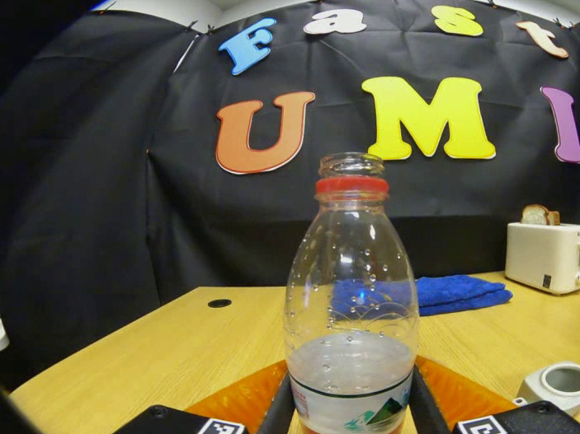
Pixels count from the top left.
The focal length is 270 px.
Query: Which is the closer of the two, the surface at (330, 320) or the surface at (347, 137)?
Result: the surface at (330, 320)
Query: What's the z-distance of the surface at (164, 335) from the camera?
Result: 31.7 cm
Query: camera to the surface at (253, 80) distance pls
Result: 67.2 cm
Query: Of the two, the surface at (341, 77) and the surface at (194, 98), which one is farther back?
Result: the surface at (194, 98)
